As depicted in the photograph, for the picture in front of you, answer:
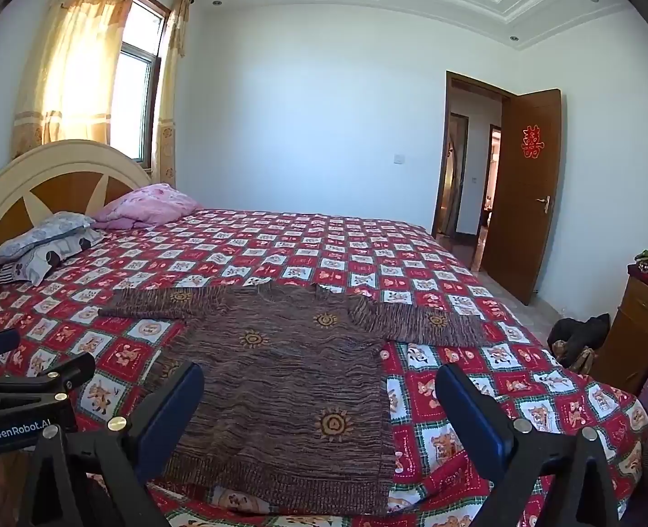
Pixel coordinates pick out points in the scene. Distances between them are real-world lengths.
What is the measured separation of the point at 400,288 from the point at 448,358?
32.5 centimetres

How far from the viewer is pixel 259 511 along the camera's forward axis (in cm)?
22.9

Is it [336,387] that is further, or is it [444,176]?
[444,176]

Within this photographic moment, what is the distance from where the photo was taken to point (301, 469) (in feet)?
0.92

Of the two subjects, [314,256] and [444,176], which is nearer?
[314,256]

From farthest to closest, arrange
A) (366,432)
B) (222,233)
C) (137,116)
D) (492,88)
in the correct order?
(492,88), (137,116), (222,233), (366,432)

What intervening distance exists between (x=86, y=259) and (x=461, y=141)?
4748 millimetres

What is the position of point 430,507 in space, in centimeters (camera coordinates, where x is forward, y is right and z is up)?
(22.6, 13.5, -29.7)

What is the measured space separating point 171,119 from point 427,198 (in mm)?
2435

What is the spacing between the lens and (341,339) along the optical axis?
49.5cm

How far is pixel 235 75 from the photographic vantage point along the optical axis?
2.18 m

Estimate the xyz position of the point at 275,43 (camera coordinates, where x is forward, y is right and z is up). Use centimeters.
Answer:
(207.9, -45.2, 215.9)

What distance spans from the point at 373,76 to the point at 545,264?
7.711 feet

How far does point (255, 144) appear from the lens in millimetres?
2424

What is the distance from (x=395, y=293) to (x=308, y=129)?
214.6 centimetres

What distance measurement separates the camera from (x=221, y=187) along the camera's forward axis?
2534 mm

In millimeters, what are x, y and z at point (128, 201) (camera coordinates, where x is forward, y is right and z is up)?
(1300, -1119, 381)

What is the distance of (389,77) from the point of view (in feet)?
7.22

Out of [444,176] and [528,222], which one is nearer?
[528,222]

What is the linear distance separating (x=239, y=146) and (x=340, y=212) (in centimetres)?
116.3

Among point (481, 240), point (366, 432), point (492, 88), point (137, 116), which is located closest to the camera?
point (366, 432)

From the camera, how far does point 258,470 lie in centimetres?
26.6

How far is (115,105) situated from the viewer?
49.09 inches
